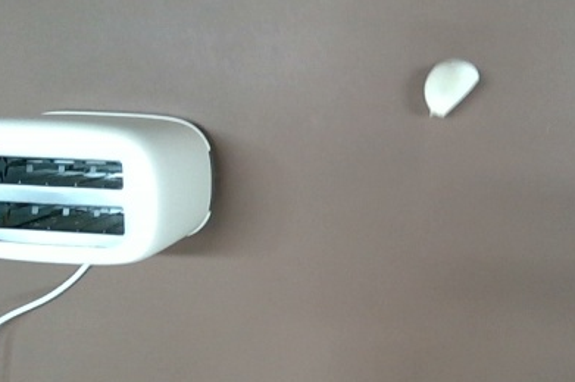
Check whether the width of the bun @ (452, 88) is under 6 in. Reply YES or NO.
YES
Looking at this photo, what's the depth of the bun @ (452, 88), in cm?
61.0
